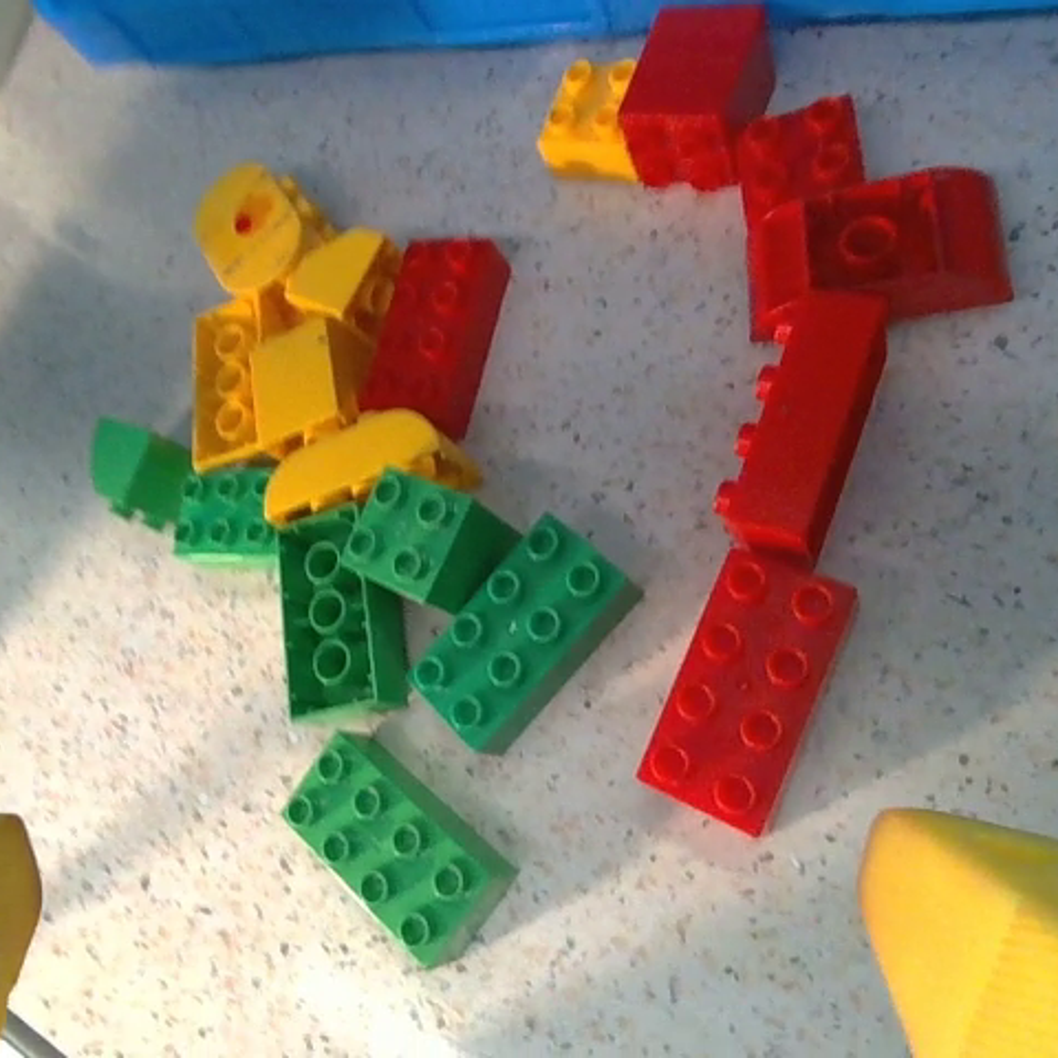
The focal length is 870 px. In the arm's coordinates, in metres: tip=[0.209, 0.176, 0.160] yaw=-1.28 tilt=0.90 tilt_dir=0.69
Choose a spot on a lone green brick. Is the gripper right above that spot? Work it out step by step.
Lone green brick: at (397, 849)
Spot straight below the gripper: (708, 851)
Gap right in the image ≈ -0.078 m
Gap up in the image ≈ 0.001 m
Image right, in the arm's axes = (cos(yaw), sin(yaw)) = (cos(-1.28), sin(-1.28)) = (0.287, -0.958)
Image up, in the arm's axes = (-sin(yaw), cos(yaw)) = (0.958, 0.287)
Move = gap right × image right + gap up × image up = -0.078 × (0.287, -0.958) + 0.001 × (0.958, 0.287) = (-0.021, 0.075) m
New position = tip + move = (0.209, 0.176) + (-0.021, 0.075) = (0.188, 0.251) m
Distance to move = √((-0.021)² + 0.075²) = 0.078 m
Lined up (within 0.02 m)? 0.078 ≥ 0.02, so no
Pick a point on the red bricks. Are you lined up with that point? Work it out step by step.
Red bricks: at (783, 441)
Spot straight below the gripper: (708, 851)
Gap right in the image ≈ 0.034 m
Gap up in the image ≈ 0.092 m
Image right, in the arm's axes = (cos(yaw), sin(yaw)) = (cos(-1.28), sin(-1.28)) = (0.287, -0.958)
Image up, in the arm's axes = (-sin(yaw), cos(yaw)) = (0.958, 0.287)
Move = gap right × image right + gap up × image up = 0.034 × (0.287, -0.958) + 0.092 × (0.958, 0.287) = (0.098, -0.006) m
New position = tip + move = (0.209, 0.176) + (0.098, -0.006) = (0.307, 0.170) m
Distance to move = √(0.098² + (-0.006)²) = 0.098 m
Lined up (within 0.02 m)? 0.098 ≥ 0.02, so no
